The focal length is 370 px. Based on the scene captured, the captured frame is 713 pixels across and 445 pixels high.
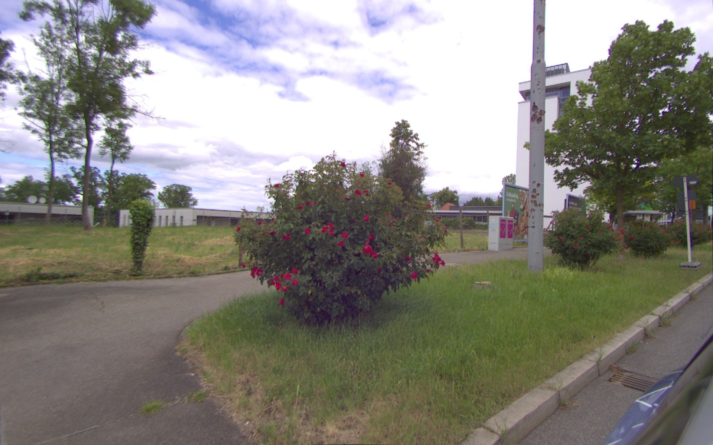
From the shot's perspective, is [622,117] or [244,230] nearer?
[244,230]

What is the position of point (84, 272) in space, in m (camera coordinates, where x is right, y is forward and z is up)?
(-5.35, 7.36, -1.04)

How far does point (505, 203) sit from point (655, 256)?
6.16 metres

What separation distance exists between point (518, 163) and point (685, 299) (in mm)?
59006

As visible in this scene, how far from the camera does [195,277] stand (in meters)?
8.25

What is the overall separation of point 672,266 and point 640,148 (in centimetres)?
394

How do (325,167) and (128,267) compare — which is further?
(128,267)

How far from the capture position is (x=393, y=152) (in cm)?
4601

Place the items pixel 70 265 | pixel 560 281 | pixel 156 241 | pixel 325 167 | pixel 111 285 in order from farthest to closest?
pixel 156 241
pixel 70 265
pixel 560 281
pixel 111 285
pixel 325 167

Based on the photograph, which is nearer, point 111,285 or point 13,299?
point 13,299

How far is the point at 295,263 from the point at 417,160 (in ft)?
165

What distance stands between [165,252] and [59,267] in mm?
2908

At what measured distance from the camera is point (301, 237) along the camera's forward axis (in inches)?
170

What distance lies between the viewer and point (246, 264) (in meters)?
4.55

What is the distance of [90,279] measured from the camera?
23.3 feet

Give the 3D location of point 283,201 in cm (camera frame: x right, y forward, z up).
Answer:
(-76, 411, 18)

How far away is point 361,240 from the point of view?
4.24 m

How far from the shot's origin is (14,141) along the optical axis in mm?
26842

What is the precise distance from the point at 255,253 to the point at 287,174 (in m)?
1.10

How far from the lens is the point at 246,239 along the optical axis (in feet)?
13.9

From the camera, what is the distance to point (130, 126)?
26514 mm

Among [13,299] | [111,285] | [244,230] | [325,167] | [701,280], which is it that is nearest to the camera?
[325,167]

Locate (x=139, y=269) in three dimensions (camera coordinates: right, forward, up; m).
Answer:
(-5.00, 8.70, -1.16)
